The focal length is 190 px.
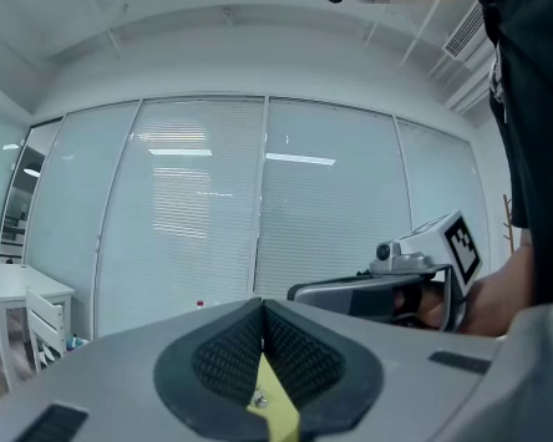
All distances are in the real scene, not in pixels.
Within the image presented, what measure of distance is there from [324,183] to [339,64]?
1338 millimetres

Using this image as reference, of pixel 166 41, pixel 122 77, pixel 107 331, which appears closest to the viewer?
pixel 107 331

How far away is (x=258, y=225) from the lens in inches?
45.26

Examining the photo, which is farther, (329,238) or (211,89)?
(211,89)

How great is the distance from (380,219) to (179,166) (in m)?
1.444

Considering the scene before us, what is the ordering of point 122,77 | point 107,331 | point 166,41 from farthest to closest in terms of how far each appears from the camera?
point 166,41
point 122,77
point 107,331

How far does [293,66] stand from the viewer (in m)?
1.403

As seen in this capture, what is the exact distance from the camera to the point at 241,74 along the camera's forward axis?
134.3 cm

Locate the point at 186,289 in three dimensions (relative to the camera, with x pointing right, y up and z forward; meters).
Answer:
(-0.550, -0.433, 1.057)

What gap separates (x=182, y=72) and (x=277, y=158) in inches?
50.35

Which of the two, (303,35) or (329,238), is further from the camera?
(303,35)

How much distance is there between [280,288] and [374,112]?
1584mm

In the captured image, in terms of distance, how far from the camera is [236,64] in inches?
53.63

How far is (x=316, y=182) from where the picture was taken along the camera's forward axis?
123.3 centimetres

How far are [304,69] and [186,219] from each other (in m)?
1.653

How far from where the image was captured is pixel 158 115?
124.5cm

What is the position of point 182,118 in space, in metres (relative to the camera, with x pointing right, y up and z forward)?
(-0.742, 0.812, 1.255)

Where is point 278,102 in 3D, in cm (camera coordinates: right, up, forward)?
(2.8, 94.9, 134.0)

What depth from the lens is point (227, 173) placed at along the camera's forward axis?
3.962ft

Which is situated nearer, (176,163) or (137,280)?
(137,280)

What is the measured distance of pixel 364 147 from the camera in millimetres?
1312

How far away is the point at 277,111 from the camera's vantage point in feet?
4.338

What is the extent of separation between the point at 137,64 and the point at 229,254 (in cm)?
223.4
